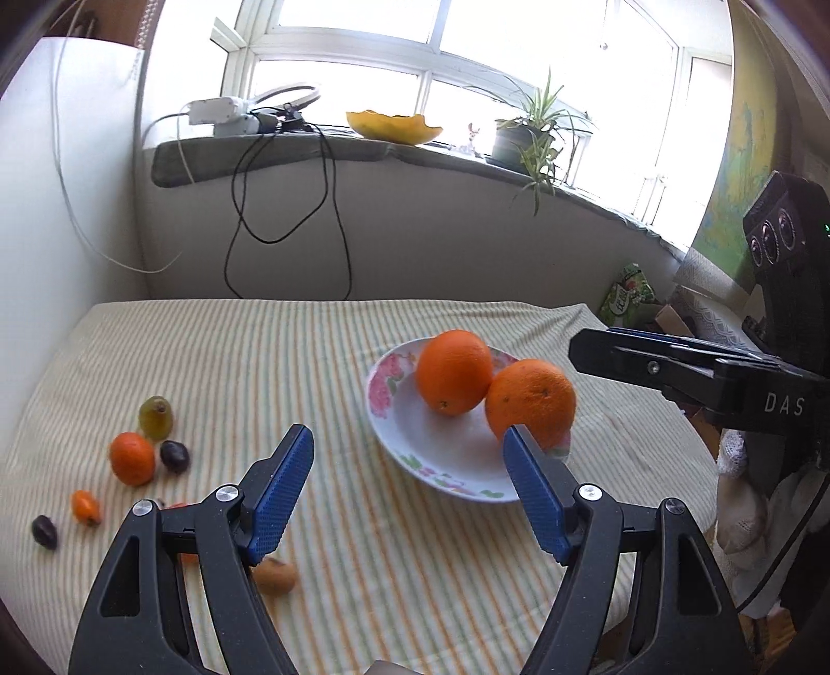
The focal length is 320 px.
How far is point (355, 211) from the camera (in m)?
0.523
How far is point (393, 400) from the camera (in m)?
0.256
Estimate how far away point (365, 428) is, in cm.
25.2
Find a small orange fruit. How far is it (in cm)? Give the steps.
Location: (454, 373)
Opposite edges: (436, 411), (472, 333)
Span in the image = √((472 − 436)² + (411 − 333)²) = 86 px
True span ≈ 6.9 cm
Distance = focal length × true span ÷ span in the image = 320 × 6.9 ÷ 86 = 25.7 cm
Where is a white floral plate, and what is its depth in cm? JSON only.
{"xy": [454, 453], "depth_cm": 24.2}
